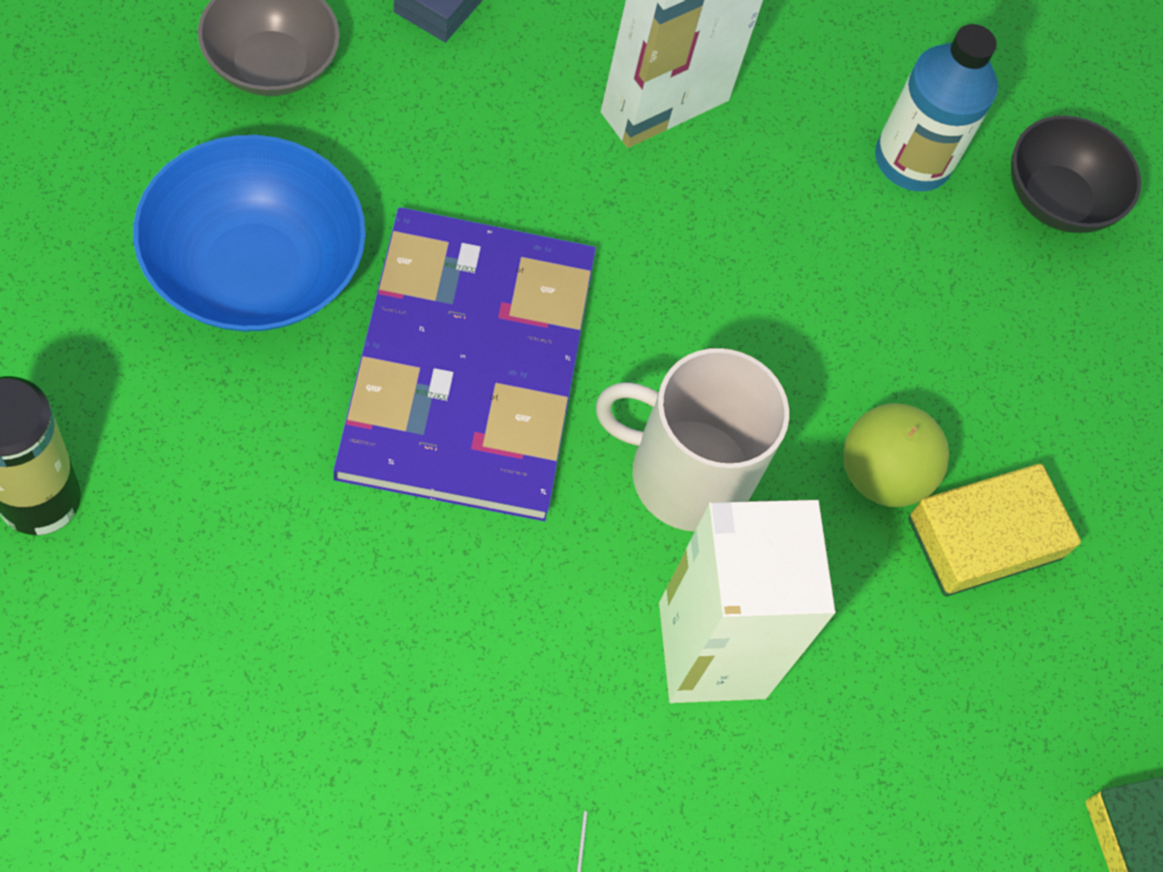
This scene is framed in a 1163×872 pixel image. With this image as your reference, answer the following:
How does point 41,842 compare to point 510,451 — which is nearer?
point 41,842

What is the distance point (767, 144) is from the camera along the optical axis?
4.269 feet

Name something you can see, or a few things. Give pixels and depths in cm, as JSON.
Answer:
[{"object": "bottle", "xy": [939, 110], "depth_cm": 121.2}, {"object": "sponge", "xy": [993, 529], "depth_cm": 114.6}]

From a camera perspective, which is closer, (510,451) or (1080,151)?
(510,451)

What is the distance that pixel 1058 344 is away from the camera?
1.257 meters

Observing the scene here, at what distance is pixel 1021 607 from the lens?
1160 millimetres

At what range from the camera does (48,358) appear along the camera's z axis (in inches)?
45.17

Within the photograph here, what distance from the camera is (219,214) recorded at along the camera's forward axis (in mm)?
1204

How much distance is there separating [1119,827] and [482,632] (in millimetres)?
431

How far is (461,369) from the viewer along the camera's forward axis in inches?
45.85

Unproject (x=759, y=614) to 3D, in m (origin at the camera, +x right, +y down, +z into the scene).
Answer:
(0.101, 0.102, 0.943)

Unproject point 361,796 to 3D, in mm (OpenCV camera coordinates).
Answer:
(-139, 228, 1047)

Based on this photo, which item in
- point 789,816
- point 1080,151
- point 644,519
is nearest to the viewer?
point 789,816

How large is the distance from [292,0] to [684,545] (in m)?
0.519

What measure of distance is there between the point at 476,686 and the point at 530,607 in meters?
0.066

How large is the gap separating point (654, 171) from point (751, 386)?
0.242 meters

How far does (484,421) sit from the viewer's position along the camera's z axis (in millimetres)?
1150

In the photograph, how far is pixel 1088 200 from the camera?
1.313 m
